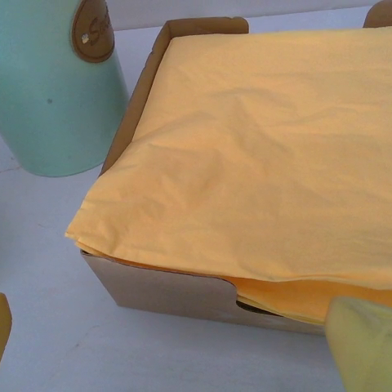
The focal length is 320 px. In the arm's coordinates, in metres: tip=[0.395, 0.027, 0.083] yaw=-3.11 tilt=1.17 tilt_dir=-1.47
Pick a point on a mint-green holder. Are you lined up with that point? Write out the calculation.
Mint-green holder: at (43, 90)
Where the gripper would land, going straight down: (189, 365)
Offset right in the image ≈ -0.075 m
Offset up in the image ≈ 0.133 m
Image right, in the arm's axes = (cos(yaw), sin(yaw)) = (cos(-3.11), sin(-3.11)) = (-1.000, -0.032)
Image up, in the arm's axes = (-sin(yaw), cos(yaw)) = (0.032, -1.000)
Move = offset right × image right + offset up × image up = -0.075 × (-1.000, -0.032) + 0.133 × (0.032, -1.000) = (0.079, -0.131) m
Target = tip + move = (0.395, 0.027) + (0.079, -0.131) = (0.474, -0.104) m
Distance to move = √(0.079² + (-0.131)²) = 0.153 m
Lined up (within 0.02 m)? 0.153 ≥ 0.02, so no
